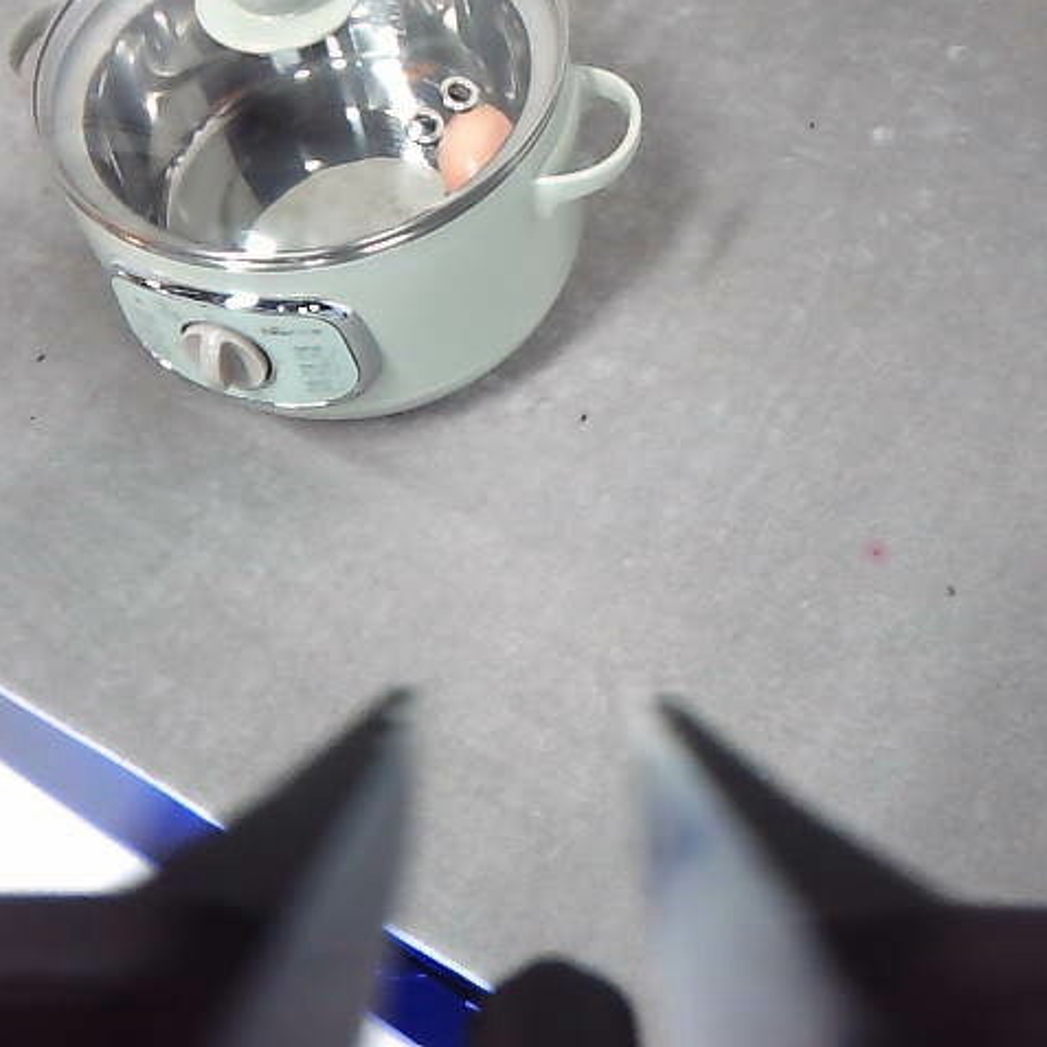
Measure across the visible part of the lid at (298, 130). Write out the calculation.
Real size ≈ 21.7 cm
Edges: (40, 130), (541, 130)
Apparent size = 541 - 40 = 501 px
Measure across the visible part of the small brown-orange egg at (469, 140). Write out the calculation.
Real size ≈ 4.4 cm
Edges: (441, 169), (500, 110)
Apparent size = sqrt((500 - 441)^2 + (169 - 110)^2) = 83 px
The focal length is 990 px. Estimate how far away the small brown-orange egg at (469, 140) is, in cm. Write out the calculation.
Depth = focal length * real size / apparent size = 990 * 4.4 / 83 = 52.5 cm
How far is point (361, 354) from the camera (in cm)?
43.2
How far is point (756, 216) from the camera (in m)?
0.556
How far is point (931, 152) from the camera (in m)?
0.567
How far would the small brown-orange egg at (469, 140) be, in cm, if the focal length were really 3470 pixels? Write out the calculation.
Depth = focal length * real size / apparent size = 3470 * 4.4 / 83 = 184.0 cm
